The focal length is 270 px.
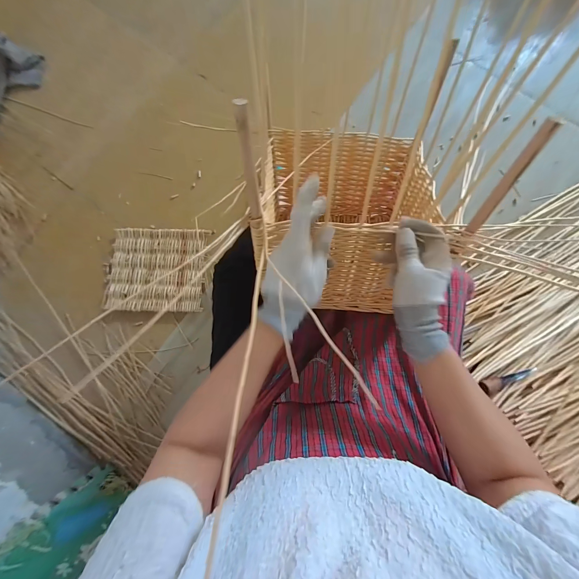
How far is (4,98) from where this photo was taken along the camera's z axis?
93.4 cm

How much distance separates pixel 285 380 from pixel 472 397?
0.277 m

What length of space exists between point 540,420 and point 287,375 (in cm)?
74.0

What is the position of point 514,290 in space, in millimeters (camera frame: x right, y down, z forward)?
(691, 4, 830)

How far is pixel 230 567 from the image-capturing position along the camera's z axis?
7.46 inches

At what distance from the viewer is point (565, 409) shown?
2.359ft

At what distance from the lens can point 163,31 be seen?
3.033 feet

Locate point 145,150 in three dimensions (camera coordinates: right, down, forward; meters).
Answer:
(-0.491, -0.474, 0.923)

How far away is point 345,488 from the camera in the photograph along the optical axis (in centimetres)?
25.8

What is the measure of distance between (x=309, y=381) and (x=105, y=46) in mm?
1339

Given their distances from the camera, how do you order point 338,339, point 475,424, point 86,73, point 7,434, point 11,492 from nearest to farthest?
point 475,424 < point 338,339 < point 11,492 < point 7,434 < point 86,73

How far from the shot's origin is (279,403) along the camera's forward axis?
453 millimetres

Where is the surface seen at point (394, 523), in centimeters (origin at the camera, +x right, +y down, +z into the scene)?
(8.6, 19.2, 22.2)

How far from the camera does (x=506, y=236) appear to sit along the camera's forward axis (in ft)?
2.790

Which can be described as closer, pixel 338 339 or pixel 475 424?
pixel 475 424

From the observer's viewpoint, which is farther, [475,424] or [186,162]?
[186,162]

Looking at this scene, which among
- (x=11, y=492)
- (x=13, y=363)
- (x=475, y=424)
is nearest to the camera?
(x=475, y=424)

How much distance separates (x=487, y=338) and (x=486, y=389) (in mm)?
153

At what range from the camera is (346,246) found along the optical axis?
42.0 centimetres

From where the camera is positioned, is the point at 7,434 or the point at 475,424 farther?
the point at 7,434

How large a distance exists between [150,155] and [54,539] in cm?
104.4

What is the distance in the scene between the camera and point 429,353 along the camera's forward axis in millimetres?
349

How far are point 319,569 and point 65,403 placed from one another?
3.217ft
